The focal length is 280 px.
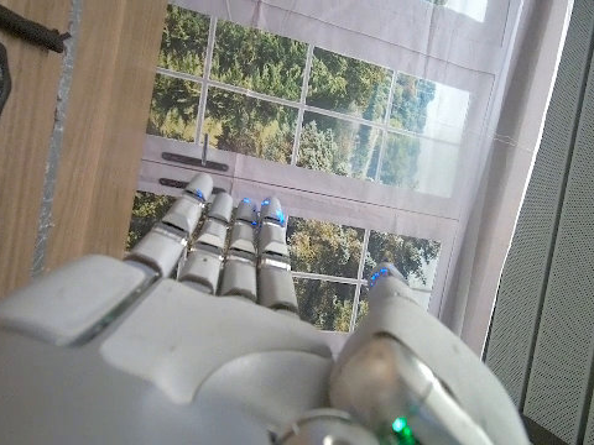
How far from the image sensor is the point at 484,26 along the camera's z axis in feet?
2.22

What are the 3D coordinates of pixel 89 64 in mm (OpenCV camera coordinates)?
(-226, -159, 298)

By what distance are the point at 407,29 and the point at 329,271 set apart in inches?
20.68

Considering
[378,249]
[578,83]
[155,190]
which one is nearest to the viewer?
[155,190]

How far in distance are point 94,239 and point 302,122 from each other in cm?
42.6

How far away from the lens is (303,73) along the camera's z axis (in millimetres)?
590

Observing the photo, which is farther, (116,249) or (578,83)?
(578,83)

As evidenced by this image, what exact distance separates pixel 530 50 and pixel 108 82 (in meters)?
0.89

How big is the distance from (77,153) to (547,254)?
156.9 centimetres

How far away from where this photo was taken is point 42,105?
0.24 metres

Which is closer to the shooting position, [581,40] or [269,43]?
[269,43]

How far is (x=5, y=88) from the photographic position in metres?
0.18

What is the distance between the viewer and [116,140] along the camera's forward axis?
39.7 cm

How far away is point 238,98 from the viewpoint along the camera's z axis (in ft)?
1.84

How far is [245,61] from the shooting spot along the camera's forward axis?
561mm

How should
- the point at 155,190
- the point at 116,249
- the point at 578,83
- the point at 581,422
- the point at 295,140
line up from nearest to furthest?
the point at 116,249 < the point at 155,190 < the point at 295,140 < the point at 581,422 < the point at 578,83

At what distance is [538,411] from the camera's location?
1.14 m

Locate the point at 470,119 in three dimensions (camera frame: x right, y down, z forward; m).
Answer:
(0.412, -0.226, 0.686)

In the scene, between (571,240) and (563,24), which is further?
(571,240)

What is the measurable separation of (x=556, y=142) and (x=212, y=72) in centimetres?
143.1

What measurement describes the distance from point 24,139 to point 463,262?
0.82 metres

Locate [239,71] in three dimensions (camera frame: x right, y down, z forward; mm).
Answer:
(-116, -279, 559)

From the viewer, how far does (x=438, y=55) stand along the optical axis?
65.6 centimetres
